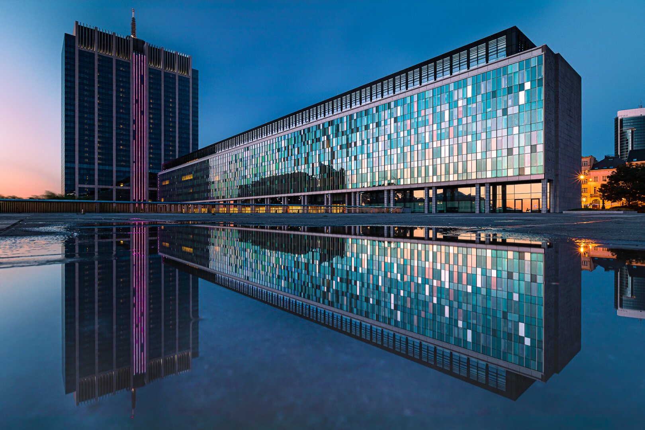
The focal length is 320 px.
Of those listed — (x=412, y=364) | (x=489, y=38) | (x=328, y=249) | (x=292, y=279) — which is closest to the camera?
(x=412, y=364)

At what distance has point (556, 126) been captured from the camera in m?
43.4

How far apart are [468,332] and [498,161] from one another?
48.8 meters

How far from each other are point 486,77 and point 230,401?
52591 mm

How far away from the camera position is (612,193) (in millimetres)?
49969

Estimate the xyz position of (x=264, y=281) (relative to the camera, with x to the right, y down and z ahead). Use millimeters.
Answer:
(-599, 684, 3270)

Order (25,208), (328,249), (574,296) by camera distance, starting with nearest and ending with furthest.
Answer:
(574,296) → (328,249) → (25,208)

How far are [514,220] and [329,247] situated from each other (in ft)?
54.6

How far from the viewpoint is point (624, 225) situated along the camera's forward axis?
39.6ft

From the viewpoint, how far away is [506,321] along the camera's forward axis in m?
2.01

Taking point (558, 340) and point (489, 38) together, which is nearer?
point (558, 340)

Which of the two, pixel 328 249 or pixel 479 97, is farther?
pixel 479 97

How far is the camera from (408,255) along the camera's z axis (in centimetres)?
481

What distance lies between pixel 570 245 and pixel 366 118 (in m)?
58.2

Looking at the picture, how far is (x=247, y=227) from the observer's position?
13109 millimetres

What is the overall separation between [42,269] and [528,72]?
50656 mm

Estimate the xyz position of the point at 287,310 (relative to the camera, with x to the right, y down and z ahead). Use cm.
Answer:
(-25, 68, 226)

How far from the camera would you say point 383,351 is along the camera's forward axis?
1.60 m

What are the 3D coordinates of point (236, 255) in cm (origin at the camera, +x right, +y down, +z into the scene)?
(-134, 64, 497)

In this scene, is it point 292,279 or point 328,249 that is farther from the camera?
point 328,249

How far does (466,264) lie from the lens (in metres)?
3.91

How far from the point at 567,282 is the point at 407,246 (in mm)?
2965

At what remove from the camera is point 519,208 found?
147ft
